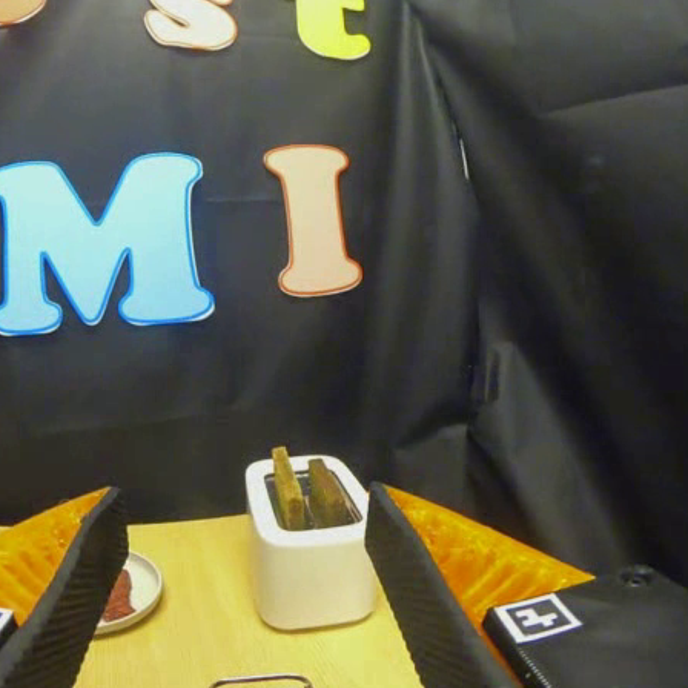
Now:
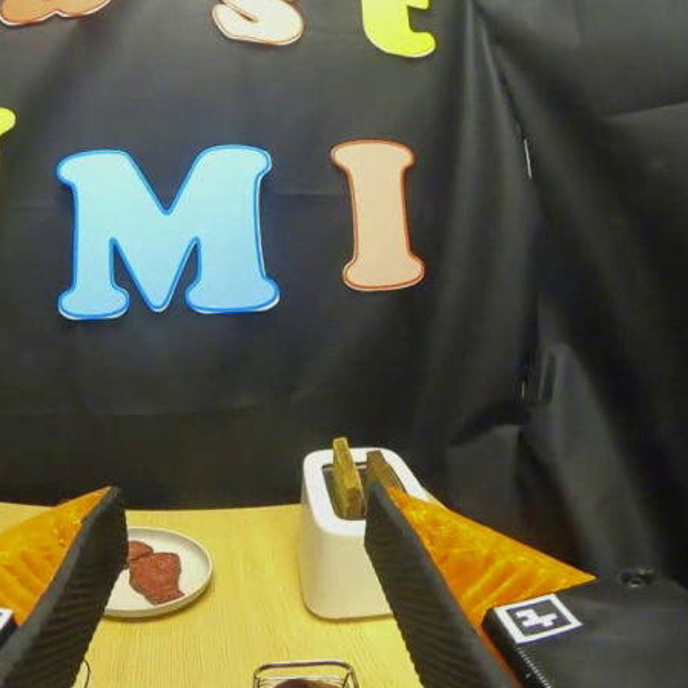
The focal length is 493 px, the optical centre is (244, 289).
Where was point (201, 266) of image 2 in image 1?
[134, 277]
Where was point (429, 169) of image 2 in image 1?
[364, 172]
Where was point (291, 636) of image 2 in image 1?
[247, 650]
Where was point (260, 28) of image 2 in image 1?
[192, 33]
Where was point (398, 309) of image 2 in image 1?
[337, 314]
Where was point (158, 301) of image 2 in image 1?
[92, 314]
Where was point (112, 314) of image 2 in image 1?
[46, 328]
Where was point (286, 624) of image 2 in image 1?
[241, 637]
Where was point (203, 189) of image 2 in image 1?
[134, 199]
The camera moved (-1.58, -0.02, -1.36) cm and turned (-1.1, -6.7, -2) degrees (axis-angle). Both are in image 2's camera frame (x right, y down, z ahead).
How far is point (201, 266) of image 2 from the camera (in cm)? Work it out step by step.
In image 1: (134, 277)
Lens distortion: small
Corrected for the turn = (134, 277) rotated by (1.1, 6.7, 2) degrees = (194, 265)
Disparity in x = 194 - 201 = -7 px, too small to triangulate
Depth ≈ 82.0 cm
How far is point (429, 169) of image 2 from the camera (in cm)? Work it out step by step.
In image 1: (364, 172)
Lens distortion: too large to triangulate
Depth ≈ 92.4 cm
